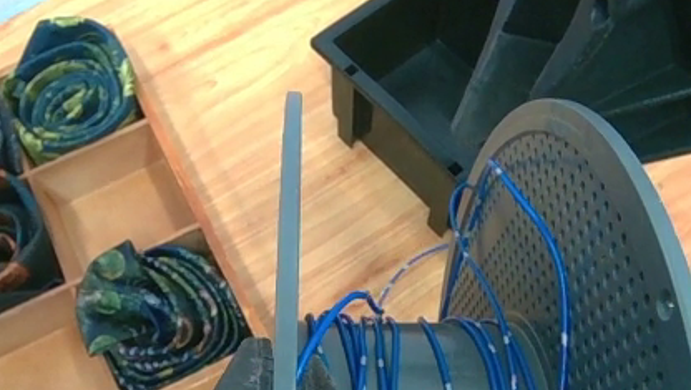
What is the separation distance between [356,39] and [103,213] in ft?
0.665

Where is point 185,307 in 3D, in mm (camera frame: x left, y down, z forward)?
(89, 62, 388)

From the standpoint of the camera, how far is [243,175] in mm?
496

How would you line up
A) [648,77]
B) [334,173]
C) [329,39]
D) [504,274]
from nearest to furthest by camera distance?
[504,274], [648,77], [329,39], [334,173]

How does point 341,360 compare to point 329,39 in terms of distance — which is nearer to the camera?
point 341,360

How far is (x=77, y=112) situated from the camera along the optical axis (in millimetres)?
473

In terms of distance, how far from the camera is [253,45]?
1.803 feet

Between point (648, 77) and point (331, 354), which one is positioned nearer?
point (331, 354)

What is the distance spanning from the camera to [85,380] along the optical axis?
42.0 centimetres

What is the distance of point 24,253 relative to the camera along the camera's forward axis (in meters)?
0.394

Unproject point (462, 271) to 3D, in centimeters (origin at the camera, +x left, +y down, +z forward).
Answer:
(-3.7, 2.5, 23.0)

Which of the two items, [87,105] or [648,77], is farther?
[87,105]

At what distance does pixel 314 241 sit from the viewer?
472 millimetres

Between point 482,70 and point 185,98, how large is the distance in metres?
0.300

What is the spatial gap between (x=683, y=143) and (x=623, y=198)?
121 mm

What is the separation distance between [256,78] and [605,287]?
0.421 m

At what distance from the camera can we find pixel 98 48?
48.0 centimetres

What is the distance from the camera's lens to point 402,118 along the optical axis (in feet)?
1.387

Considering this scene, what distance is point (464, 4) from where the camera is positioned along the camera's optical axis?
1.640 feet

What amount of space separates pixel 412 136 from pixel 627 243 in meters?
0.288

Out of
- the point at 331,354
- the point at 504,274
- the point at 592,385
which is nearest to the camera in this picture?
the point at 592,385

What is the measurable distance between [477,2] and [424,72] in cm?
6.5

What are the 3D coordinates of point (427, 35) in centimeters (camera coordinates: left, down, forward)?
(-5.7, -11.2, 53.4)
